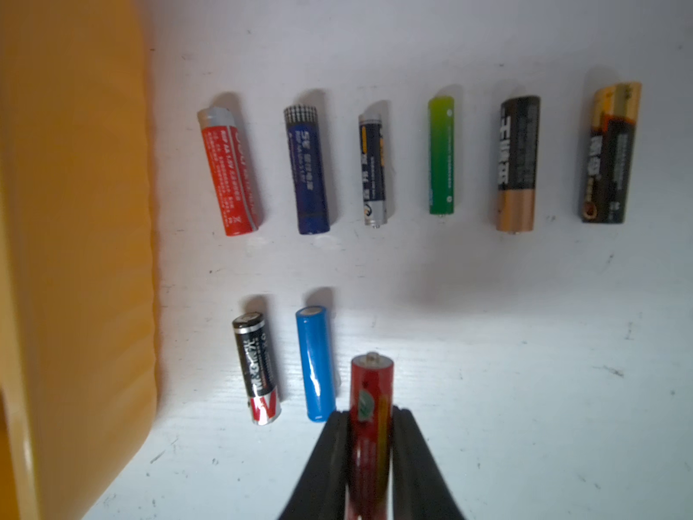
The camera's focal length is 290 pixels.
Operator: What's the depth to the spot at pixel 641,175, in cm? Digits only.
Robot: 11.4
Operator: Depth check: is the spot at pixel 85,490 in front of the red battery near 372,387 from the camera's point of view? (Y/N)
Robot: N.
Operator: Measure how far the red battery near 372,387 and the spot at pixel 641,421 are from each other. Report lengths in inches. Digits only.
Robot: 5.9
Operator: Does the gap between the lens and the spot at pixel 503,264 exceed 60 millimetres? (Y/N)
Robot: Y.
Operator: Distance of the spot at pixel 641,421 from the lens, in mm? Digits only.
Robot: 131
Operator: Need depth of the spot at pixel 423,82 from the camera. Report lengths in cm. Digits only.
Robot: 11.7
